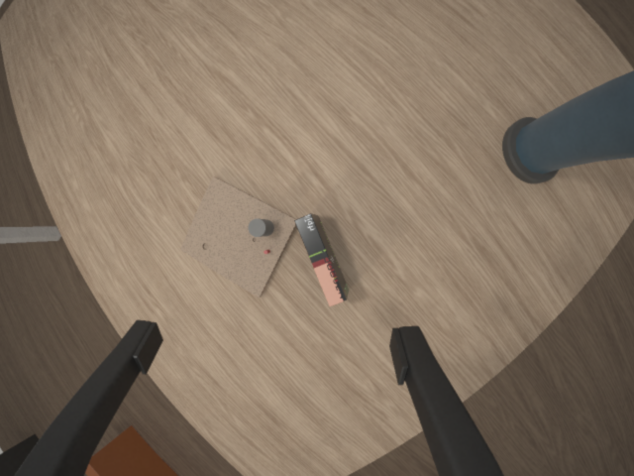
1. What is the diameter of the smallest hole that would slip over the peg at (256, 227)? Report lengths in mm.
21mm
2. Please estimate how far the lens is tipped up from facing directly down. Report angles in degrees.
8°
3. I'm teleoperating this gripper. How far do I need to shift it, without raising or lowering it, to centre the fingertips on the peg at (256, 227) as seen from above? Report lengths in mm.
95mm
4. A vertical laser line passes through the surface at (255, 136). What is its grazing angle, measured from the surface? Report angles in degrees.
90°
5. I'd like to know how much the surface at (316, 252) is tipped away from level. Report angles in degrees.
0°
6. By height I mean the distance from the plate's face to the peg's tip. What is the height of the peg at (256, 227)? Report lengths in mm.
37mm
